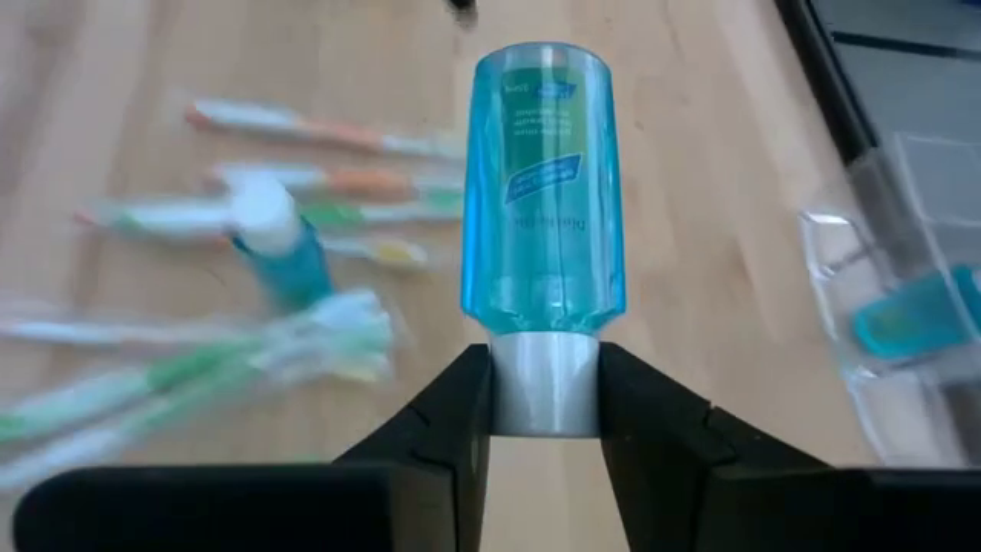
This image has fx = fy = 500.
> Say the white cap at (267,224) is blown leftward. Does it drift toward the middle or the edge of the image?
the edge
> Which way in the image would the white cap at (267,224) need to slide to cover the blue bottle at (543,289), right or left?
right
